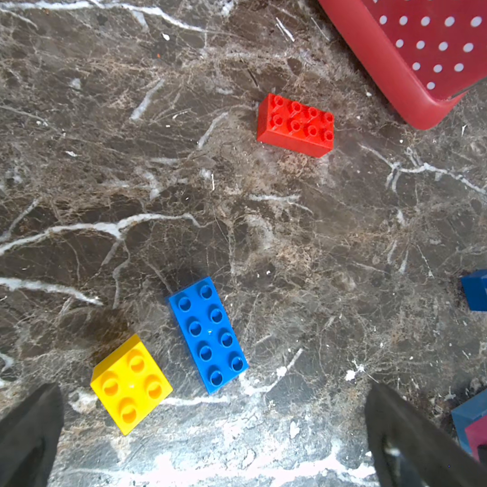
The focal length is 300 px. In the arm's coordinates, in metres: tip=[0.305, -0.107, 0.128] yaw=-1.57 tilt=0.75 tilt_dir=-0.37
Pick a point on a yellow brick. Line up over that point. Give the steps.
Yellow brick: pixel (131, 383)
Going straight down, the gripper lands at: (158, 348)
Offset right in the image: about -0.020 m
Offset up in the image: about -0.011 m
Image right, in the arm's axes = (cos(yaw), sin(yaw)) = (cos(-1.57), sin(-1.57)) = (0.001, -1.000)
Image up, in the arm's axes = (-sin(yaw), cos(yaw)) = (1.000, 0.001)
Move = offset right * image right + offset up * image up = -0.020 * (0.001, -1.000) + (-0.011) * (1.000, 0.001) = (-0.011, 0.020) m
New position = tip + move = (0.305, -0.107) + (-0.011, 0.020) = (0.294, -0.087) m
Distance to move = sqrt((-0.011)^2 + 0.020^2) = 0.023 m
Lined up before moving (within 0.02 m)? 0.023 >= 0.02, so no
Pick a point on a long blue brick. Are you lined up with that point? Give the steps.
Long blue brick: pixel (208, 333)
Going straight down, the gripper lands at: (158, 348)
Offset right in the image: about 0.029 m
Offset up in the image: about 0.010 m
Image right, in the arm's axes = (cos(yaw), sin(yaw)) = (cos(-1.57), sin(-1.57)) = (0.001, -1.000)
Image up, in the arm's axes = (-sin(yaw), cos(yaw)) = (1.000, 0.001)
Move = offset right * image right + offset up * image up = 0.029 * (0.001, -1.000) + 0.010 * (1.000, 0.001) = (0.010, -0.029) m
New position = tip + move = (0.305, -0.107) + (0.010, -0.029) = (0.315, -0.136) m
Distance to move = sqrt(0.010^2 + (-0.029)^2) = 0.031 m
Lined up (within 0.02 m)? 0.031 >= 0.02, so no
